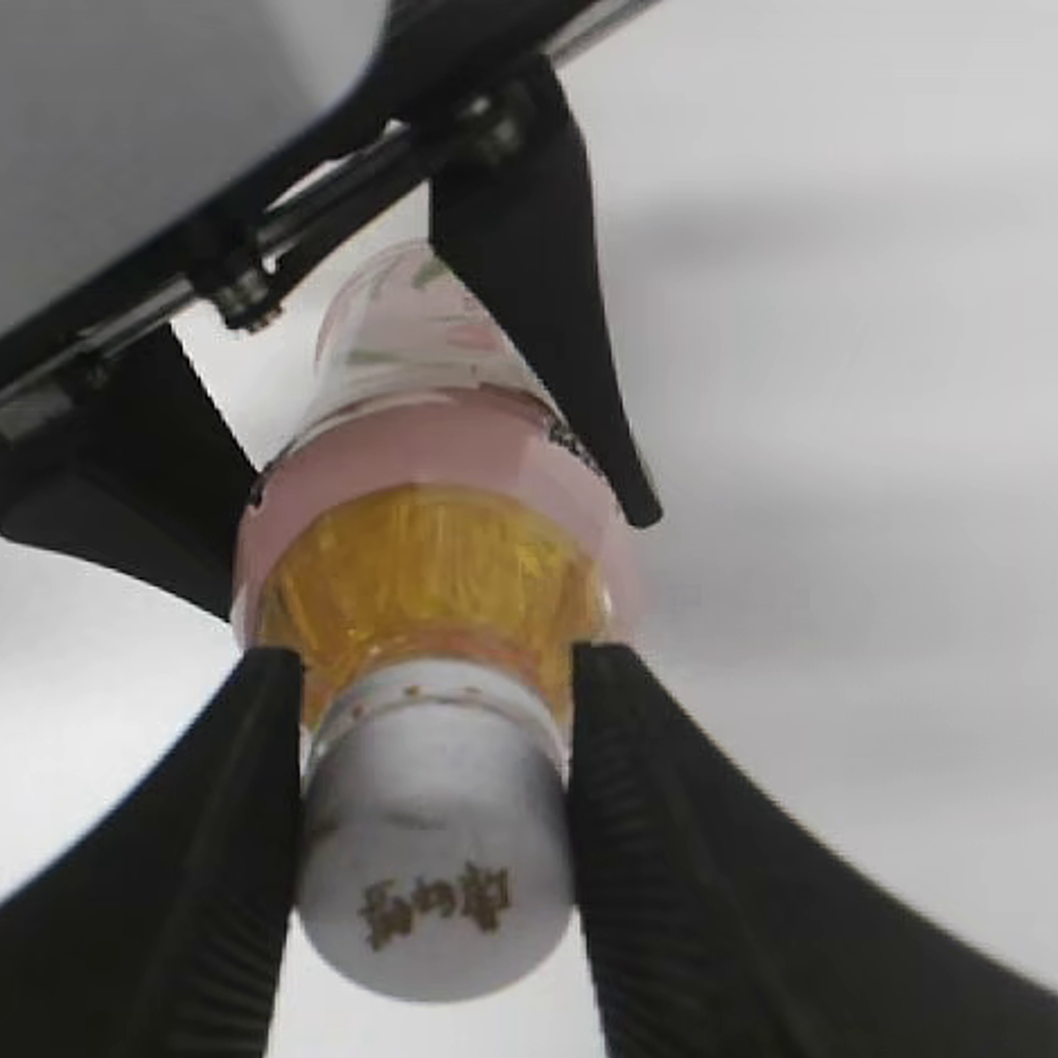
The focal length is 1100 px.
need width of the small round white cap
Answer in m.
roughly 0.025 meters
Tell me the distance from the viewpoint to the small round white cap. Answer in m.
roughly 0.101 meters
